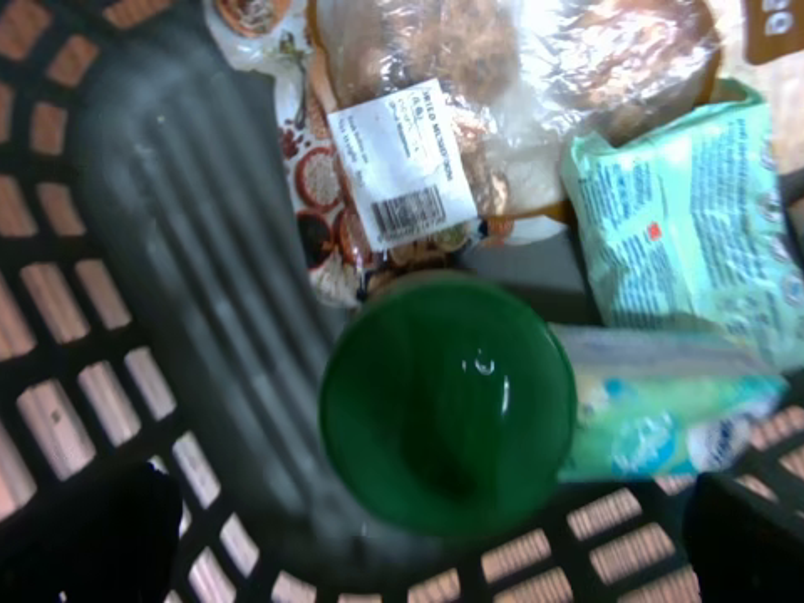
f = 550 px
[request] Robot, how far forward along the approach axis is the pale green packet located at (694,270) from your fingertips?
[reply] 11.3 cm
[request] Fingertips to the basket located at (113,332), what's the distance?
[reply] 14.2 cm
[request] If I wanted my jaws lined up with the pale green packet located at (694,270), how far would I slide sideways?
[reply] Right 9.9 cm
